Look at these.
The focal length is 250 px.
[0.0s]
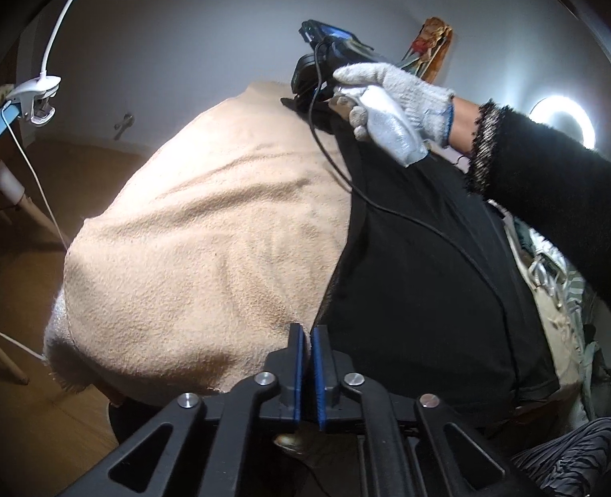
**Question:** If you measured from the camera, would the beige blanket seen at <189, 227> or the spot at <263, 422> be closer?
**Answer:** the spot at <263, 422>

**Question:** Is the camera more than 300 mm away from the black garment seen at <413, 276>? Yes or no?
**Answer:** no

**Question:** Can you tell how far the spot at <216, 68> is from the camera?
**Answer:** 492 mm

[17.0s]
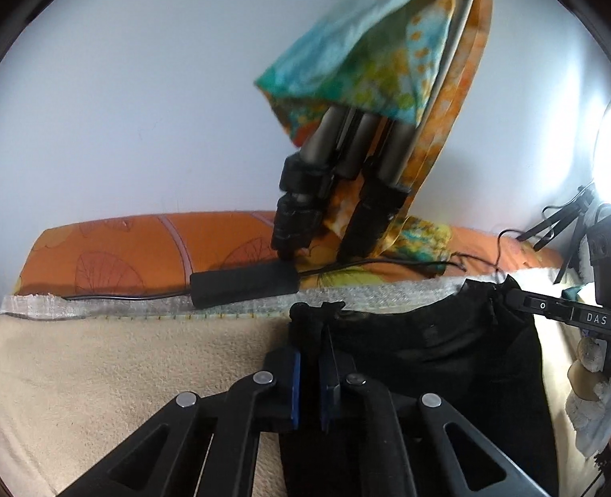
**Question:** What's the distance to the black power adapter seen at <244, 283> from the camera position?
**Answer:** 150 mm

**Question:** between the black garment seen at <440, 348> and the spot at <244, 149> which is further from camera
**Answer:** the spot at <244, 149>

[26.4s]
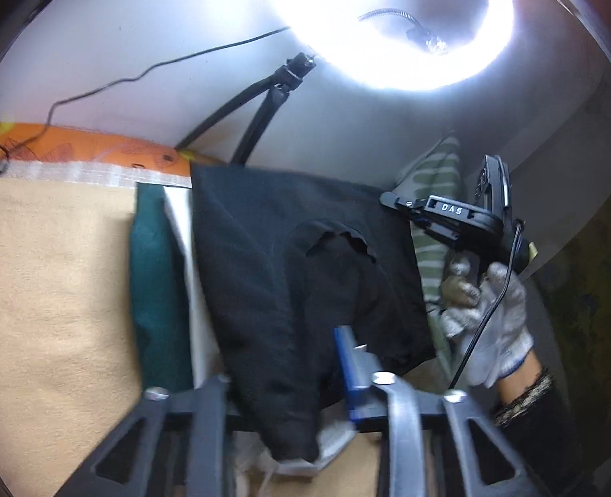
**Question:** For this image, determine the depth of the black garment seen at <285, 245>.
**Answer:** 141 mm

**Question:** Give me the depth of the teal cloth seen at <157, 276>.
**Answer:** 110 mm

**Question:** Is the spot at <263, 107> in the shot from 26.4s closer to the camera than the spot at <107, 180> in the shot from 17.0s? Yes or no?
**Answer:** no

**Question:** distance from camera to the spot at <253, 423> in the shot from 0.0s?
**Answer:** 57 mm

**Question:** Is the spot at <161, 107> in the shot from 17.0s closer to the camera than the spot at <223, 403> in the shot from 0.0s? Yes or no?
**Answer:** no

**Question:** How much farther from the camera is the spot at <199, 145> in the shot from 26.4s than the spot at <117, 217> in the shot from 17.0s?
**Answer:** 120 mm

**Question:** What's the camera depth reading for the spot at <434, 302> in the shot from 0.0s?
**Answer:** 169 mm

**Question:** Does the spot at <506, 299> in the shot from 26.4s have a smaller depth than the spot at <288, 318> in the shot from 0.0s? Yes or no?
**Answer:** no

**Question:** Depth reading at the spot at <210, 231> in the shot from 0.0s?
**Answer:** 143 mm

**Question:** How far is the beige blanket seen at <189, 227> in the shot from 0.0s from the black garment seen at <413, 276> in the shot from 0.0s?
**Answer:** 164 mm

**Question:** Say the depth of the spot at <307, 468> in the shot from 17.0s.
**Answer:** 80 mm

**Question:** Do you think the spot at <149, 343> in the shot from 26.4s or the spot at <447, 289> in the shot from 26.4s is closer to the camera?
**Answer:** the spot at <149, 343> in the shot from 26.4s

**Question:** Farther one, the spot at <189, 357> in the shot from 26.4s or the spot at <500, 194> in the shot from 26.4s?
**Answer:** the spot at <500, 194> in the shot from 26.4s

